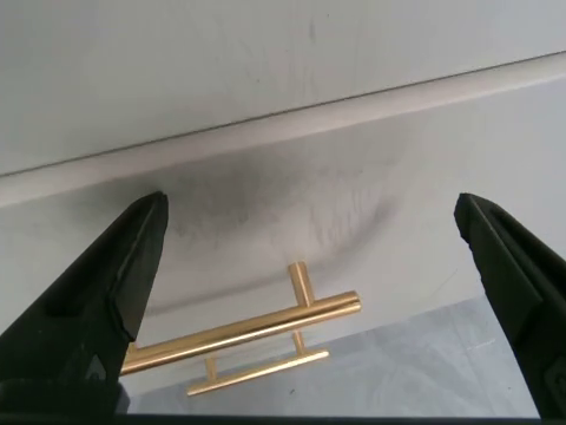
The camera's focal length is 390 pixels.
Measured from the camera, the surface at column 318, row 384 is 22.5 inches away.
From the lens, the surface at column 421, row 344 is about 23.1 inches away.
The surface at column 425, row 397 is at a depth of 21.9 inches.
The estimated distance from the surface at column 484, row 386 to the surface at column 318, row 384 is 9.7 inches.
